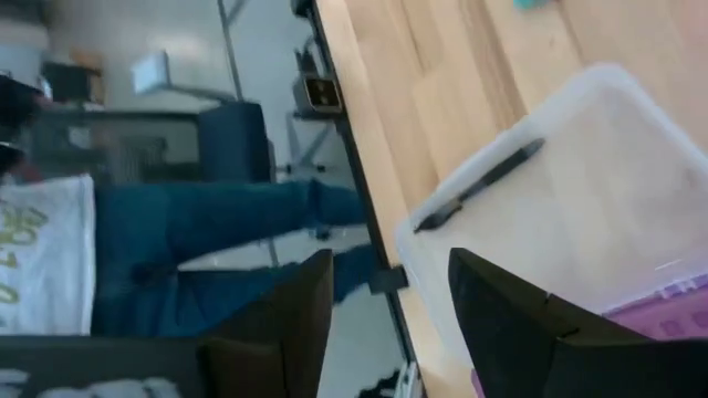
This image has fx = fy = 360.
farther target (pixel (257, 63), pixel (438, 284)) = pixel (257, 63)
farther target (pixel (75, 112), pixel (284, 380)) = pixel (75, 112)
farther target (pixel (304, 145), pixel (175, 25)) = pixel (175, 25)
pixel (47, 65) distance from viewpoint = 14.4 feet
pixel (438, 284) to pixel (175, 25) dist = 11.4 feet
